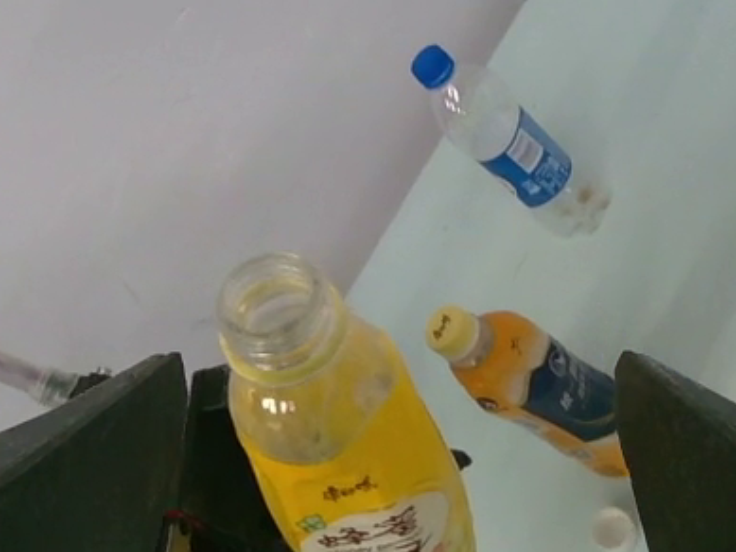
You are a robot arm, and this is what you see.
Panning which way, left or right, would carry the shorter orange bottle @ [523, 379] out of view before it ever reaches the centre?
1: right
2: left

2

If this image were projected onto a thin screen and watched from behind the screen, would the small white cap @ [615, 534] appear to the right or left of the blue cap @ [430, 67]?
1: left
2: right

1

A hand sweeping in sideways from the left side of the frame would come level with which one first, the small white cap @ [615, 534] or the blue cap @ [430, 67]?
1: the blue cap
2: the small white cap

1

Rotating the picture 90 degrees counterclockwise, which would sit farther left, the blue cap @ [430, 67] or the small white cap @ [615, 534]?
1: the blue cap
2: the small white cap

1

With y measured upward from the image's bottom edge, which of the blue cap @ [430, 67] or the yellow cap @ [453, 331] comes first when sorting by y descending?
1: the yellow cap
2: the blue cap

2

Suppose the image is cut in two down the middle and only the left piece is saved. Is the shorter orange bottle @ [523, 379] in the saved piece?
1: no
2: yes

1

